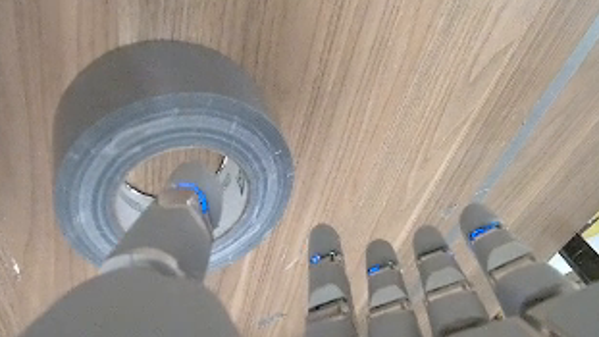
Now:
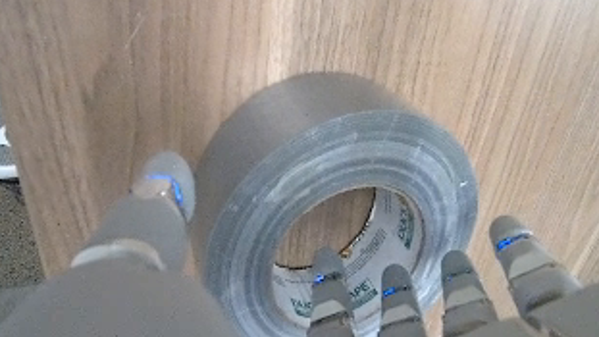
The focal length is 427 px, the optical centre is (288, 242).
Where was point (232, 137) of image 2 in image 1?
[83, 91]
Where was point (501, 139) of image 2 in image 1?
[340, 108]
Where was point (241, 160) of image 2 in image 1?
[85, 117]
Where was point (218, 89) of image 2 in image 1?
[72, 45]
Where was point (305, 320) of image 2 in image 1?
hidden
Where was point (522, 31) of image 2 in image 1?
[353, 24]
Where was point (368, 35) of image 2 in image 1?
[211, 14]
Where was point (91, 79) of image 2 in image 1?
out of view
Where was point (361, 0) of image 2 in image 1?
out of view
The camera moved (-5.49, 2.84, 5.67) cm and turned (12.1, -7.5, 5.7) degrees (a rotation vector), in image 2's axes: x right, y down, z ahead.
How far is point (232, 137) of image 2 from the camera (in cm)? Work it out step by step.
In image 1: (83, 91)
Lens distortion: small, but non-square pixels can throw off triangulation
Depth by eye ≈ 18.4 cm
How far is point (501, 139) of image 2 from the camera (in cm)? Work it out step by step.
In image 1: (340, 108)
Lens distortion: small, but non-square pixels can throw off triangulation
Depth by eye ≈ 25.5 cm
